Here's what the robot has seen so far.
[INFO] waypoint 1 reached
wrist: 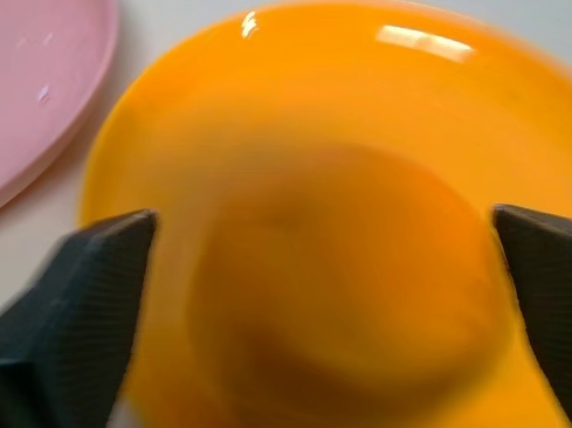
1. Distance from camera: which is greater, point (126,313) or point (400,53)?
point (400,53)
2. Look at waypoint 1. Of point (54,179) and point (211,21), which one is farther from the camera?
point (211,21)
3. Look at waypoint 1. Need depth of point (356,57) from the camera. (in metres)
0.199 m
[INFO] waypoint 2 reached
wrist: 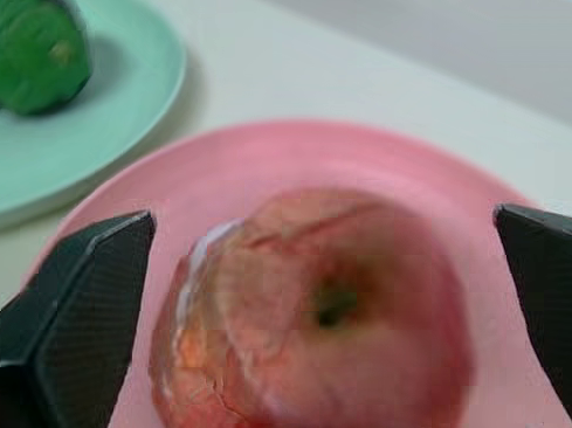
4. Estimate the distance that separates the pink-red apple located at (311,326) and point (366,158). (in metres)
0.121 m
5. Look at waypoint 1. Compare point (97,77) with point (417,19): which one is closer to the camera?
point (97,77)
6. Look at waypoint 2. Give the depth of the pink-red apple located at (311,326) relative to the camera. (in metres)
0.103 m
